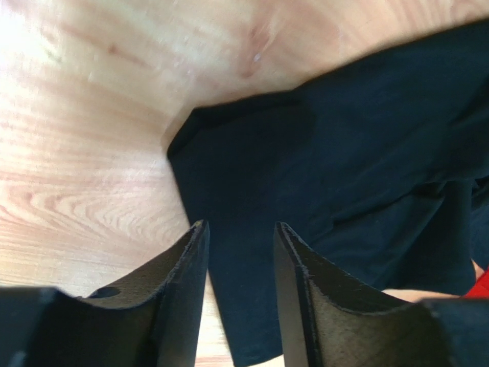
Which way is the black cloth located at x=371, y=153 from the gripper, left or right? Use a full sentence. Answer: To line up with the black cloth located at x=371, y=153, the gripper must shift right.
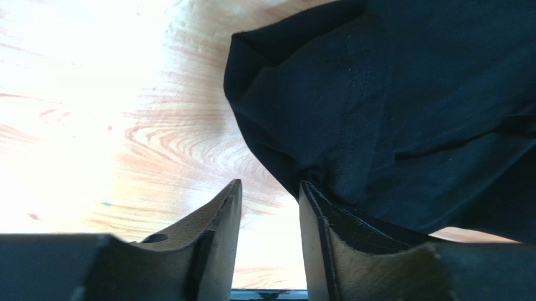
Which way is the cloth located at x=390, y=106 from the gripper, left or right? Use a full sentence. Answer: To line up with the cloth located at x=390, y=106, the gripper must shift right.
